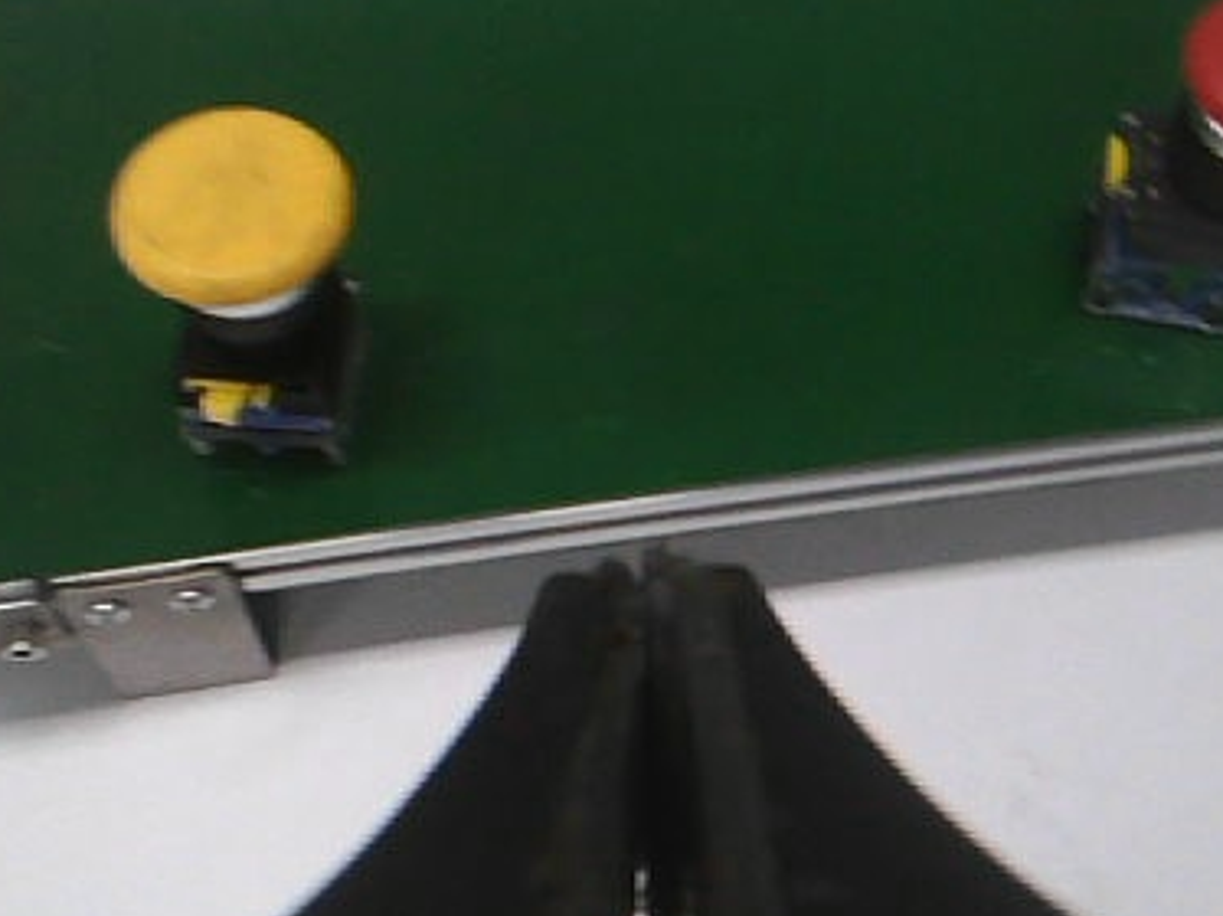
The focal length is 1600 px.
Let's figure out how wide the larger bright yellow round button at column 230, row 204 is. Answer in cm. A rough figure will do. 4 centimeters or so.
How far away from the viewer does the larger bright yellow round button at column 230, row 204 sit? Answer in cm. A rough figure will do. 28 centimeters.
